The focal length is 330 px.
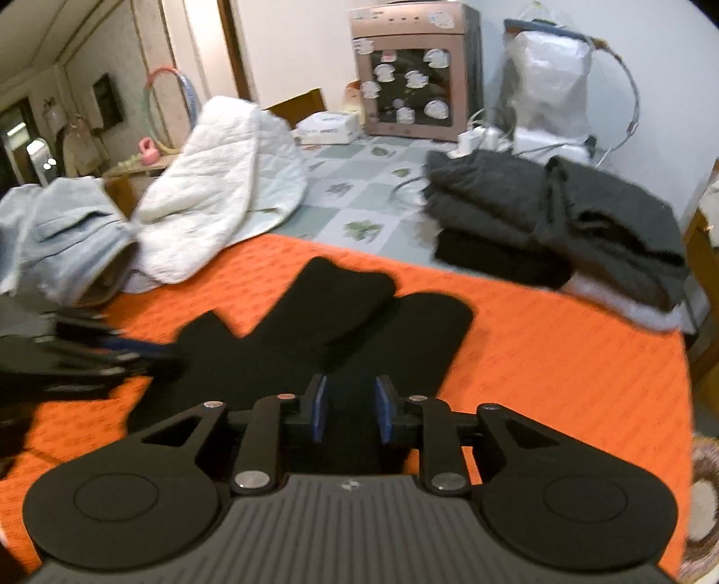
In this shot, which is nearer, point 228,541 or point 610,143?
point 228,541

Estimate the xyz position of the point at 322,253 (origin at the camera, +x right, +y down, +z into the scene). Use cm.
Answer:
(-4.3, -6.8, 43.4)

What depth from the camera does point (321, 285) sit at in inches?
13.36

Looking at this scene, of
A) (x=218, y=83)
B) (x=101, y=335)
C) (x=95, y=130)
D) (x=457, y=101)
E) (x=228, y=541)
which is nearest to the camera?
(x=228, y=541)

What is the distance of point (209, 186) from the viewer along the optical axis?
1.617 ft

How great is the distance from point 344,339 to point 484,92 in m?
0.84

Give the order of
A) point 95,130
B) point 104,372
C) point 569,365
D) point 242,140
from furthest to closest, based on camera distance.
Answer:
1. point 95,130
2. point 242,140
3. point 569,365
4. point 104,372

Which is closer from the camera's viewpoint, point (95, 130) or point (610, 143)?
point (610, 143)

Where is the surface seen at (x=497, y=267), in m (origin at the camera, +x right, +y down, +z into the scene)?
(0.159, -0.044, 0.355)

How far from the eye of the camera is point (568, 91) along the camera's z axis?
0.41 meters

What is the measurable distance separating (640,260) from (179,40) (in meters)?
3.11

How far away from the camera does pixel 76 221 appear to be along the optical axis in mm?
382

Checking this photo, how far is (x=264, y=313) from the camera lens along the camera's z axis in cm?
36.7

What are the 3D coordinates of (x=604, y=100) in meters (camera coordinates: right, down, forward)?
(0.483, -0.398, 0.427)

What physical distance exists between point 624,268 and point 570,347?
0.10 meters

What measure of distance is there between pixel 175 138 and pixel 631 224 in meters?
3.37

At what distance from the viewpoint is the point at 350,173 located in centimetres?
62.6

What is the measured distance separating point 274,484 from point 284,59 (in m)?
1.28

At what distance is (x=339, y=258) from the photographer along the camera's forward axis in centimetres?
42.2

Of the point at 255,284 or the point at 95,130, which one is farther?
the point at 95,130

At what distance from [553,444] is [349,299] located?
260mm

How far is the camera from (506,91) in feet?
2.21

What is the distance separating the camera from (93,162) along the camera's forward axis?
310.4 centimetres
